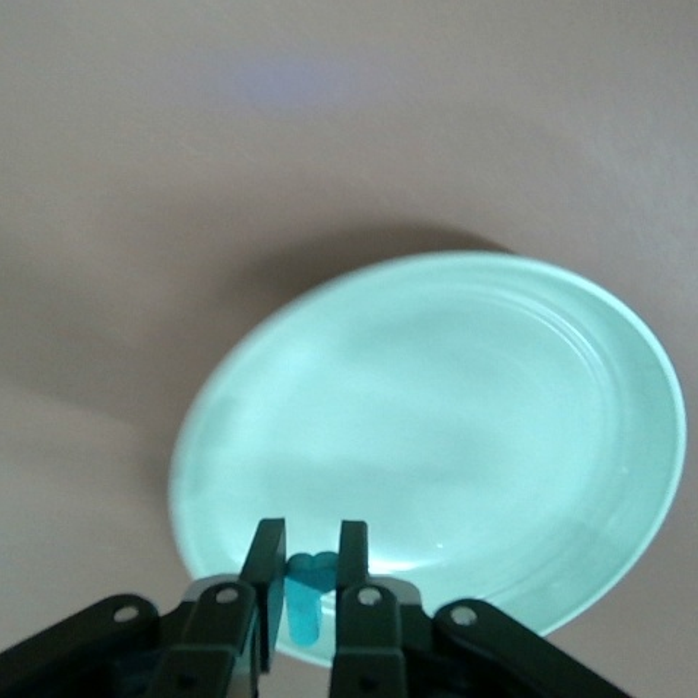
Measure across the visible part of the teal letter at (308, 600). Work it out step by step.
Actual size: about 2.6 cm
Edges: (306, 646), (311, 554)
Size in the image = sqrt((311 - 306)^2 + (646 - 554)^2) = 92 px
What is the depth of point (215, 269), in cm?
19.6
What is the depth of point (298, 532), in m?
0.24
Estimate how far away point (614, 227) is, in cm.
20.6
